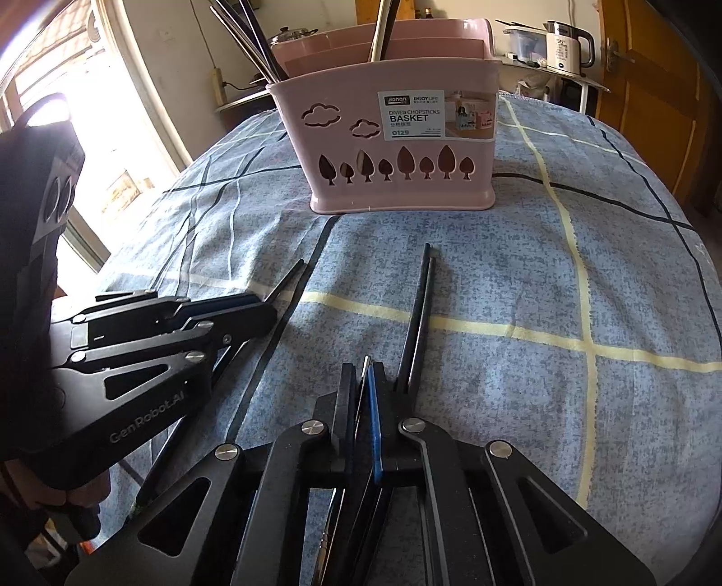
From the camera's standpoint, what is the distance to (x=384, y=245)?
0.171 m

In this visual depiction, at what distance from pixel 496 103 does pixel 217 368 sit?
0.227m

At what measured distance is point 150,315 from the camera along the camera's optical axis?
114 mm

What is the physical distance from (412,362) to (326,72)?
16.5 centimetres

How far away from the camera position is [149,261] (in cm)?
23.6

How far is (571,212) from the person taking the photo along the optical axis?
0.513 ft

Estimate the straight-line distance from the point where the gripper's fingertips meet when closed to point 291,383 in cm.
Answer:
3.5

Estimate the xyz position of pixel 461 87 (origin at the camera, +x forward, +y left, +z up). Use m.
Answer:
(0.113, -0.058, 0.121)

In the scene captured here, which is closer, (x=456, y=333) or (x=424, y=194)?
(x=456, y=333)

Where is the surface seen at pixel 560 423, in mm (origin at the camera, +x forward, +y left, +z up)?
(91, -90, -54)

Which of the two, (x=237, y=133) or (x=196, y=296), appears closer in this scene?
(x=196, y=296)

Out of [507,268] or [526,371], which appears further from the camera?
[507,268]

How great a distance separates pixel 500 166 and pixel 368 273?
167 mm

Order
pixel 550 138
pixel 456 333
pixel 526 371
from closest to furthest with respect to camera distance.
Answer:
pixel 526 371 < pixel 456 333 < pixel 550 138

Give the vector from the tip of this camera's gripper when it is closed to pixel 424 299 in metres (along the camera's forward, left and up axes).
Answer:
(0.014, -0.033, 0.038)

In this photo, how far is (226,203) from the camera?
25.3 cm

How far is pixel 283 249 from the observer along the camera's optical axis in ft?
0.620

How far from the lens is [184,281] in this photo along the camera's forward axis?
0.196 m

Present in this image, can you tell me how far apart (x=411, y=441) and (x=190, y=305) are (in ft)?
0.399

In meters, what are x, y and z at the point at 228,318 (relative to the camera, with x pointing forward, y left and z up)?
(0.126, 0.064, -0.007)

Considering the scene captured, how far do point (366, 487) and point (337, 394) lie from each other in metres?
0.045

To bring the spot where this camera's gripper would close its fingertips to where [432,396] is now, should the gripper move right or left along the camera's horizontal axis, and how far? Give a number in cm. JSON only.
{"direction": "right", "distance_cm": 3.1}

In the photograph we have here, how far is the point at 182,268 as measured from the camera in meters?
0.207

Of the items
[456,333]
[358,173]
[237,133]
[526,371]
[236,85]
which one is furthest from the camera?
[236,85]

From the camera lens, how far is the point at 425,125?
0.140 meters

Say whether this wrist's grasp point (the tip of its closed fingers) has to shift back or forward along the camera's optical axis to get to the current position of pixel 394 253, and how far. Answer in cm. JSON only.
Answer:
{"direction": "forward", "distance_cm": 3.7}

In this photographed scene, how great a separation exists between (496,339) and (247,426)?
13.0cm
